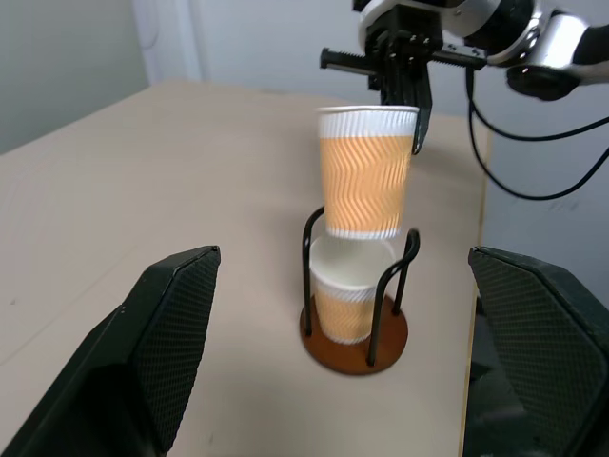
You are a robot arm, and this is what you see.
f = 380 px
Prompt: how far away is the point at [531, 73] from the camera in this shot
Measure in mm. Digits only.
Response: 372

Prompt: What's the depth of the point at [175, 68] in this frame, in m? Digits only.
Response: 1.038

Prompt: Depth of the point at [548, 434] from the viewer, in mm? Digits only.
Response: 70

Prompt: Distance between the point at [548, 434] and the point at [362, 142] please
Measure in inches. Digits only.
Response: 7.9

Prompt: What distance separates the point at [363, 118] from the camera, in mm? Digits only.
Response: 240

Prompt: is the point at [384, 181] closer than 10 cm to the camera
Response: no

